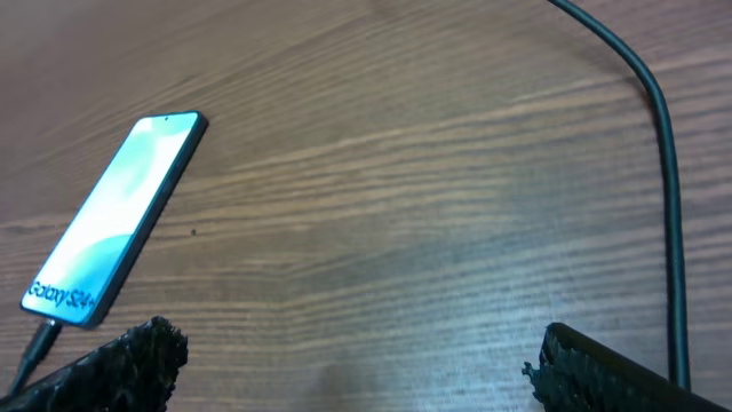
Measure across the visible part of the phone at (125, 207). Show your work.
Real span ≈ 15.7 cm
Edge pixels: (55, 318), (186, 112)
Span in pixels = √((186 - 55)² + (318 - 112)²) = 244 px
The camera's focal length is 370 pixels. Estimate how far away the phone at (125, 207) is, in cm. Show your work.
Distance = focal length · real span / span in pixels = 370 · 15.7 / 244 = 23.8 cm
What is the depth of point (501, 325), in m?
0.138
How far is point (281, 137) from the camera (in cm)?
23.8
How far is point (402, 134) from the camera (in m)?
0.203
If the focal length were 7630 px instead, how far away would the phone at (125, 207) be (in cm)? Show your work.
Distance = focal length · real span / span in pixels = 7630 · 15.7 / 244 = 490.9 cm
